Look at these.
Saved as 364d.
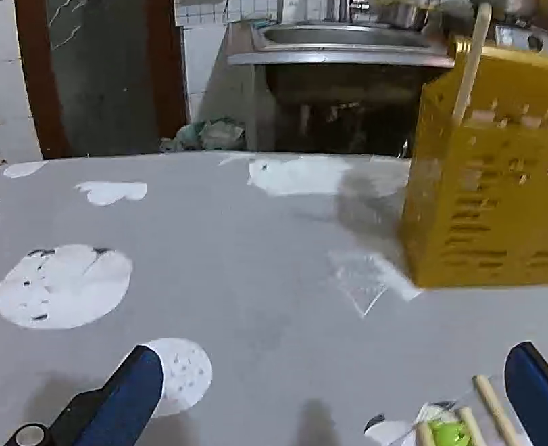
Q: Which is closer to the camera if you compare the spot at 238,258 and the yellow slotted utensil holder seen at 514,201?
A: the yellow slotted utensil holder seen at 514,201
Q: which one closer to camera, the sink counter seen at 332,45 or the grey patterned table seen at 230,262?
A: the grey patterned table
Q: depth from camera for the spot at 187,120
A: 1.545 m
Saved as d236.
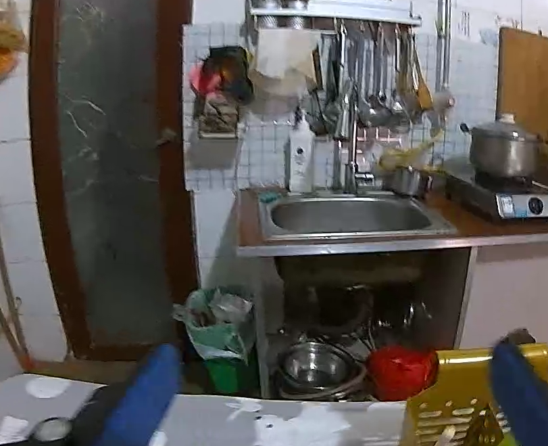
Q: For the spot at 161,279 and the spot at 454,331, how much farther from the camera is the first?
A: 0.490 m
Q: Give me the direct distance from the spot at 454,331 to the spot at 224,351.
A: 0.690 m
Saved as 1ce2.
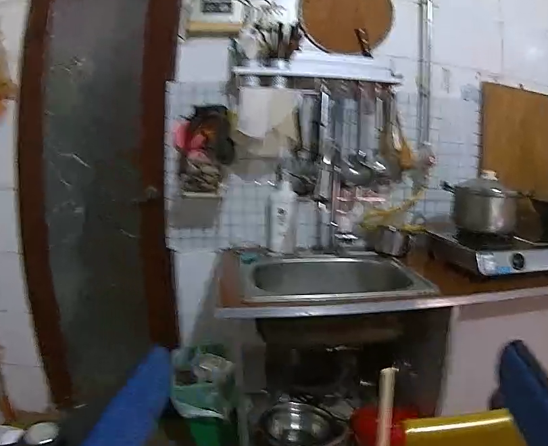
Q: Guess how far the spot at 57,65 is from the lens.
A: 1.355 m
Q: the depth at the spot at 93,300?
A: 1.513 m
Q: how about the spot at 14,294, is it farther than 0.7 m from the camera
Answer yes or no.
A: yes
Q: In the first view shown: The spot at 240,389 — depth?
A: 0.222 m
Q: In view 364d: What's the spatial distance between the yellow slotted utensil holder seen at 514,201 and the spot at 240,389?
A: 0.206 m
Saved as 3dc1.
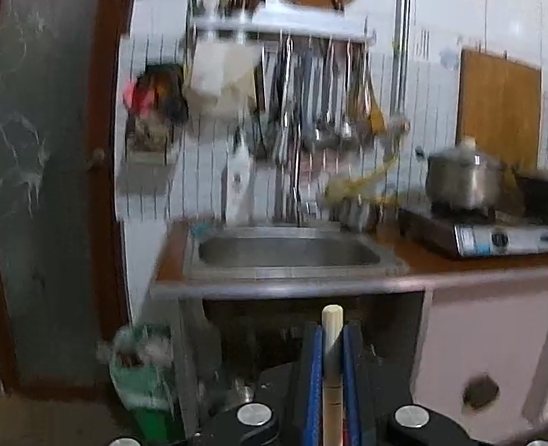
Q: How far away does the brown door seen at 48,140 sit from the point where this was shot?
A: 1.249 m
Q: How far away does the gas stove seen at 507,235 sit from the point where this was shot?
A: 0.996 m
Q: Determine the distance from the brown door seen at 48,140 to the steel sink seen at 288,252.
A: 0.897 m
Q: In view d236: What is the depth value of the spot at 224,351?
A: 1.219 m
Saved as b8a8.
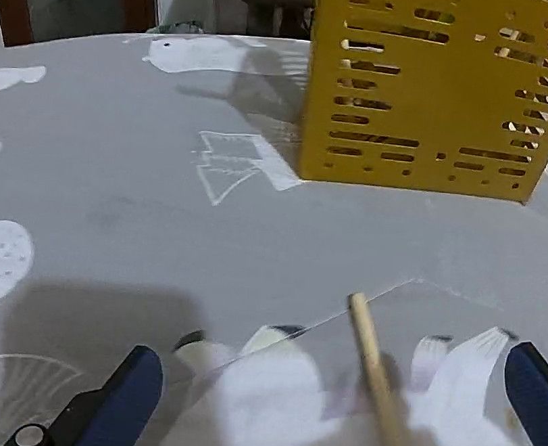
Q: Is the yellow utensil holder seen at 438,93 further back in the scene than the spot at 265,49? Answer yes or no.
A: no
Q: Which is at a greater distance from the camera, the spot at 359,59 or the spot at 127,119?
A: the spot at 127,119
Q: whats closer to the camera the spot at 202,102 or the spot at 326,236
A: the spot at 326,236
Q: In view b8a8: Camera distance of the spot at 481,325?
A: 0.171 m
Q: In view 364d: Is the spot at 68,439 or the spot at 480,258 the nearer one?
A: the spot at 68,439
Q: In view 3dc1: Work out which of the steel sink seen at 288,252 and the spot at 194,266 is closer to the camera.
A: the spot at 194,266
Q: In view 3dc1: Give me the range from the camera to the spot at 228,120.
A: 1.306 m
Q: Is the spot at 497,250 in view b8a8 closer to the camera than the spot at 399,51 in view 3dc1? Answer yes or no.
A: yes
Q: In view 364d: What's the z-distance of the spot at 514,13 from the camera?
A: 1.019 m
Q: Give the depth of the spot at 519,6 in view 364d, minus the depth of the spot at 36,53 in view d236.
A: -0.307 m
